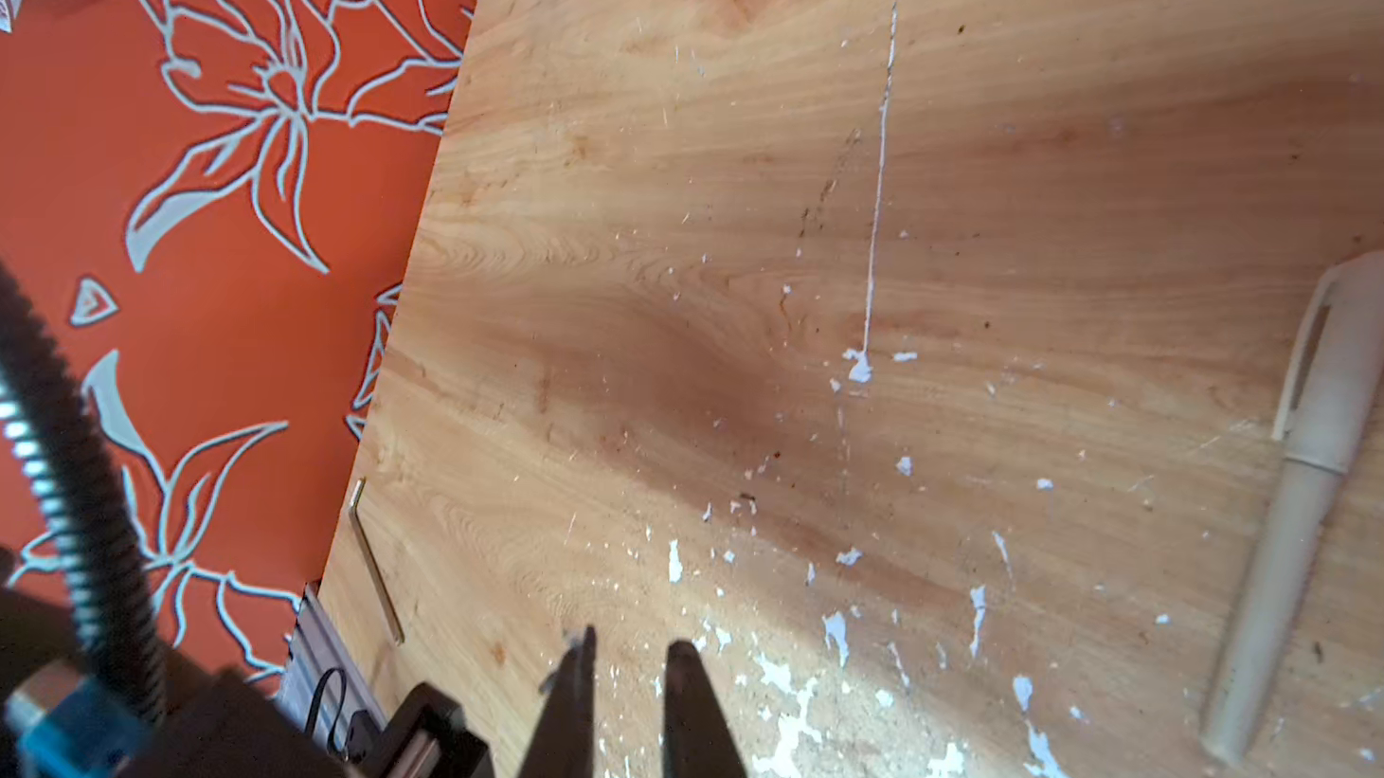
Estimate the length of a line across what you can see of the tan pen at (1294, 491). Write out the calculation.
Actual size ≈ 14.0 cm
Edge pixels: (1209, 753), (1373, 252)
Size in the image = √((1373 - 1209)² + (753 - 252)²) = 527 px
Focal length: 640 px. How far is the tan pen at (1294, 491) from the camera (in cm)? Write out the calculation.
Depth = focal length · actual size / size in the image = 640 · 14.0 / 527 = 17.0 cm
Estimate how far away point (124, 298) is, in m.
0.600
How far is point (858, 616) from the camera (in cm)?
26.5
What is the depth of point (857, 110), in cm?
32.3
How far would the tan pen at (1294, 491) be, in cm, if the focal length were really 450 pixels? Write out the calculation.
Depth = focal length · actual size / size in the image = 450 · 14.0 / 527 = 12.0 cm
